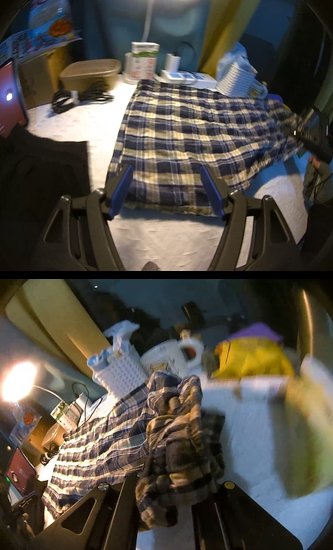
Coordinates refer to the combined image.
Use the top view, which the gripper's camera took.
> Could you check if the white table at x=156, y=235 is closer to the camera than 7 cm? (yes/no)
no
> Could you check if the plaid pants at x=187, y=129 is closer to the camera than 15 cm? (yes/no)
no
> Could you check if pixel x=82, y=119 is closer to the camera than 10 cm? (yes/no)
no
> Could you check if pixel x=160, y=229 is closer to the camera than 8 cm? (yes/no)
no
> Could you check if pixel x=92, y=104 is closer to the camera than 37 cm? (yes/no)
yes
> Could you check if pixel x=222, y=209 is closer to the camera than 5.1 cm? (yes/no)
no
